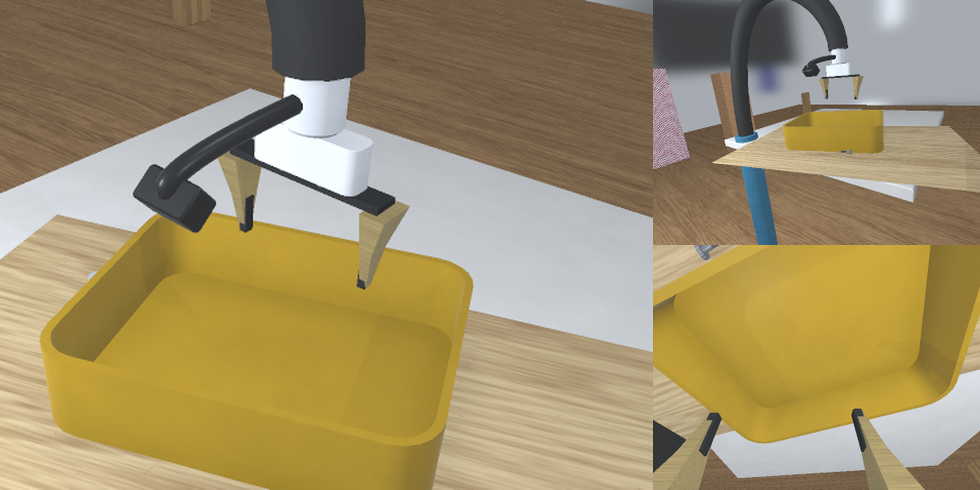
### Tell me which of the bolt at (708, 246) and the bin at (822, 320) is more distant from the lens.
bin

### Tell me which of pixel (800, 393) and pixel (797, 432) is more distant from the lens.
pixel (800, 393)

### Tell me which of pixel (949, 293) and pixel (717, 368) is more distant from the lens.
pixel (717, 368)

